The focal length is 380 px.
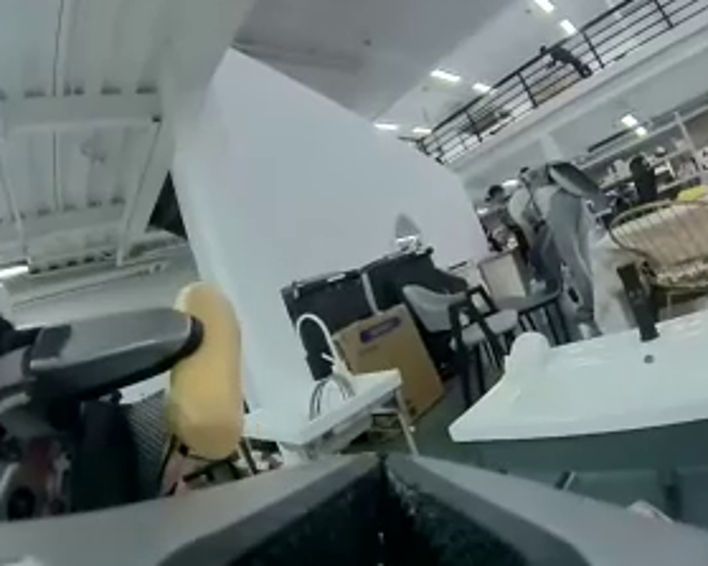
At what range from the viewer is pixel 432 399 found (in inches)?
92.94

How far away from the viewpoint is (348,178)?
3.687 m

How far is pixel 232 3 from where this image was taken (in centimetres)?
159.3

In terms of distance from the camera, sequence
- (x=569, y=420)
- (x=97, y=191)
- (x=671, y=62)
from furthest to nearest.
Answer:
(x=671, y=62) > (x=97, y=191) > (x=569, y=420)

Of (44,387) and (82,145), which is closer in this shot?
(44,387)

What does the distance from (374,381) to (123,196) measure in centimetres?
337.1

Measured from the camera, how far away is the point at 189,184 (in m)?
1.991

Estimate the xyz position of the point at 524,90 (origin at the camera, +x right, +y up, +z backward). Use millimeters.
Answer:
(2760, 3182, -5510)

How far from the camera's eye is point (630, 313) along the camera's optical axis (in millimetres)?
1315

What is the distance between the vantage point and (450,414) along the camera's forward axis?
6.918 ft

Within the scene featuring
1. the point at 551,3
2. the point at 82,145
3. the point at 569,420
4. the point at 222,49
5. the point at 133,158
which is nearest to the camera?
the point at 569,420

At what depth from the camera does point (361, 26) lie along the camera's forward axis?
5638 mm

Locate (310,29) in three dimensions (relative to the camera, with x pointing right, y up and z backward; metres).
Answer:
(-0.758, 4.086, -5.505)

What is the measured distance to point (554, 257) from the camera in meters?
1.954

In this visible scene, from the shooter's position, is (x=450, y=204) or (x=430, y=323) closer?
(x=430, y=323)

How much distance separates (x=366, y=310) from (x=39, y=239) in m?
3.314

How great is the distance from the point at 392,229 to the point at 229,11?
2568mm

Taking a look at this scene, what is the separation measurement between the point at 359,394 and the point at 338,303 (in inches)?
43.12

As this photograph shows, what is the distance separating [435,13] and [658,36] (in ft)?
11.558

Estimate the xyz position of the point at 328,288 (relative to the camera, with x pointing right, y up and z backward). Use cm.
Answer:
(-16.0, -3.2, -241.5)

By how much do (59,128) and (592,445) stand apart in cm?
288.8

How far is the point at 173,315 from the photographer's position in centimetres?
18.1

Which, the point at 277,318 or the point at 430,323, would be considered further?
the point at 277,318
